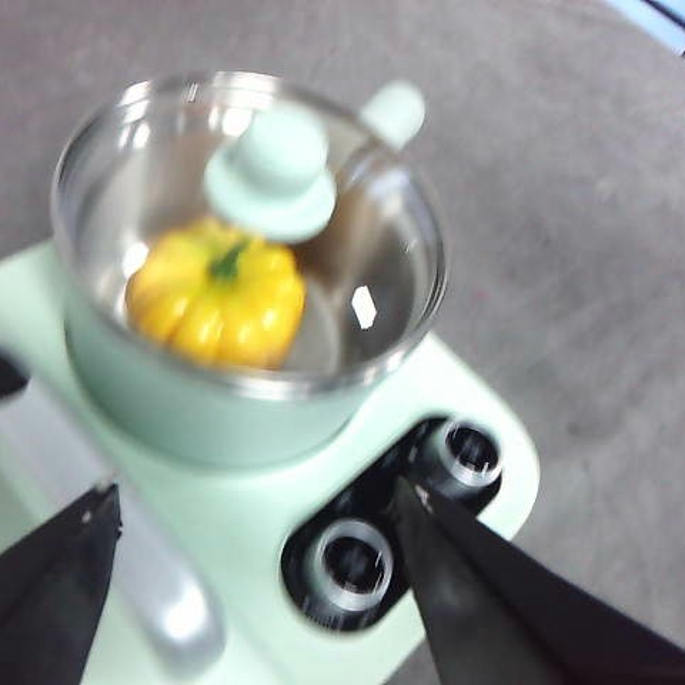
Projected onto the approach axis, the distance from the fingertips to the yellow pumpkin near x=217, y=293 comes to 165 mm.
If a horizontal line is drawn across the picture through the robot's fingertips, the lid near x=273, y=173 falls above it.
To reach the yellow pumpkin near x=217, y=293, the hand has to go left.
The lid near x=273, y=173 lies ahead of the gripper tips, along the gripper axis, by 125 mm.
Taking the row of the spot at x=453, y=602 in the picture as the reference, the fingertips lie above it.
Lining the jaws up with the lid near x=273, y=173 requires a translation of 3 mm right and 47 mm up.
